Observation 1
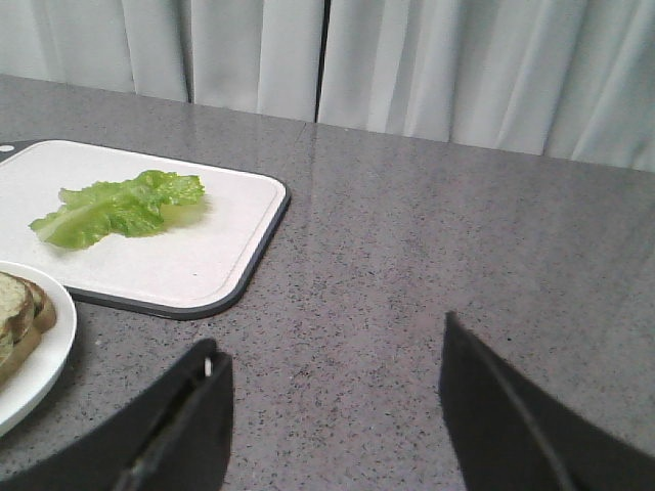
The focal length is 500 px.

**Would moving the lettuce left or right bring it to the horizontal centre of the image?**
right

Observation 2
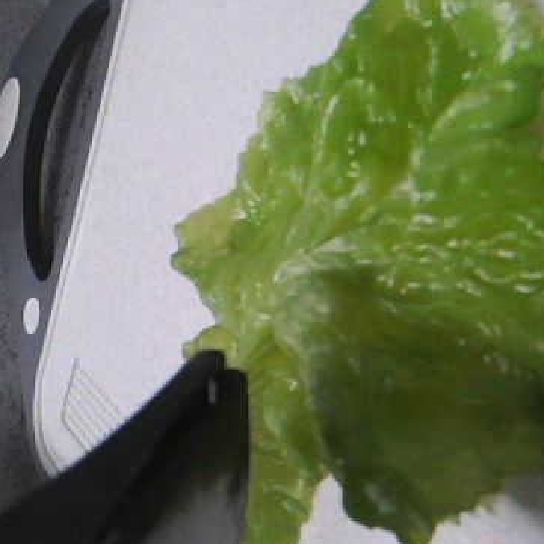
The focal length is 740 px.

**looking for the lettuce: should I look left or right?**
right

